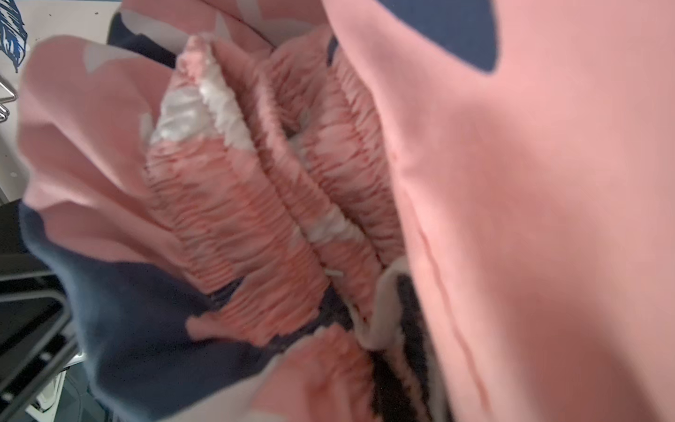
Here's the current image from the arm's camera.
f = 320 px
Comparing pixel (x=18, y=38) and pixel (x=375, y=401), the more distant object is pixel (x=18, y=38).
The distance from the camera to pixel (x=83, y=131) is 7.9 cm.
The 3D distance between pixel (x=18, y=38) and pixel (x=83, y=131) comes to 53.2 cm.
